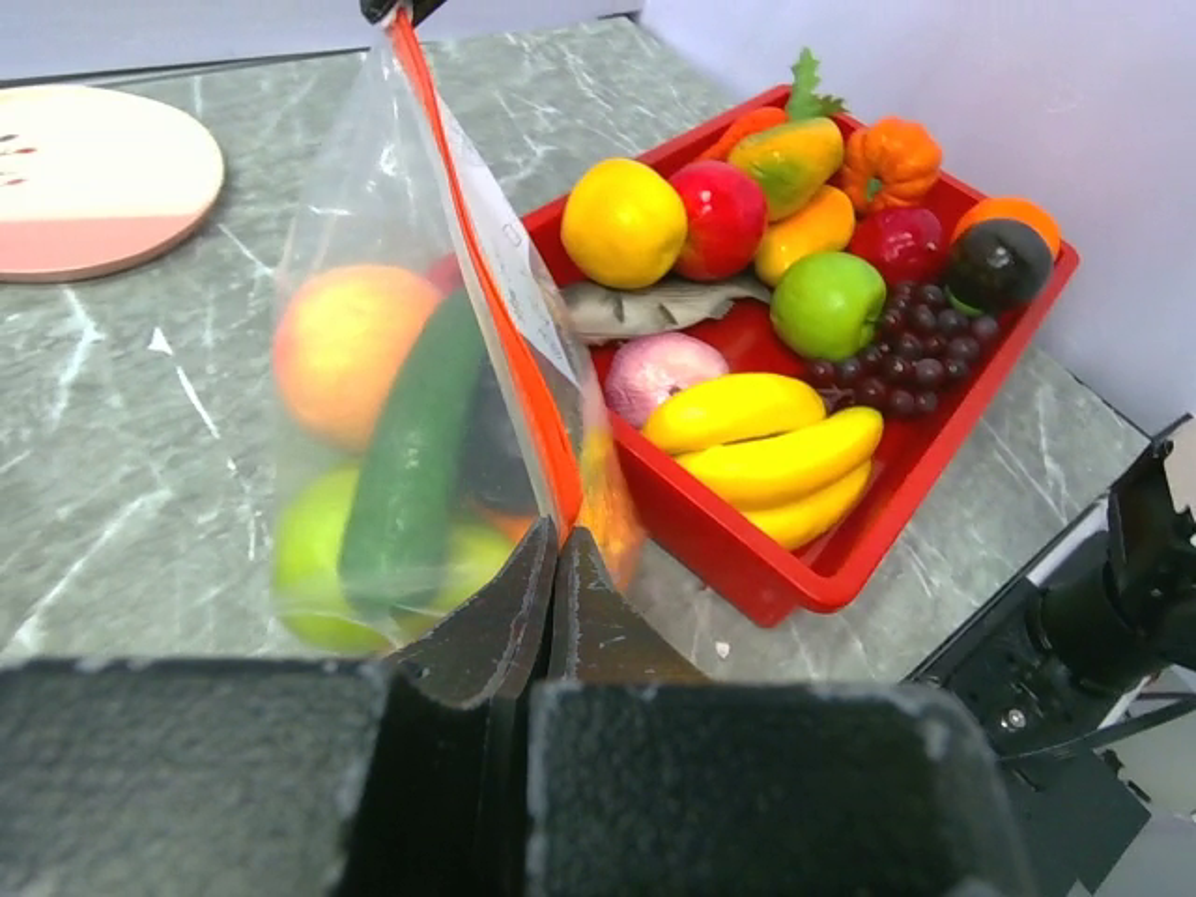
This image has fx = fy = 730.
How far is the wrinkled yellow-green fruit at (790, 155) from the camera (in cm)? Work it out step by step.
Physical span ≈ 5.6 cm
Opposite edges: (772, 128), (815, 191)
Span in the image = sqrt((815 - 772)^2 + (191 - 128)^2) = 76 px
Depth = focal length * physical span / span in the image = 730 * 5.6 / 76 = 53.8 cm
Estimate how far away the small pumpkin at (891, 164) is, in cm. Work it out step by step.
Physical span ≈ 7.0 cm
Opposite edges: (891, 118), (891, 206)
Span in the image = 206 - 118 = 88 px
Depth = focal length * physical span / span in the image = 730 * 7.0 / 88 = 58.1 cm
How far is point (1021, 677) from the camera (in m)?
0.413
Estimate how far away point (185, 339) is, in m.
0.455
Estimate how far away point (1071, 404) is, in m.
0.588
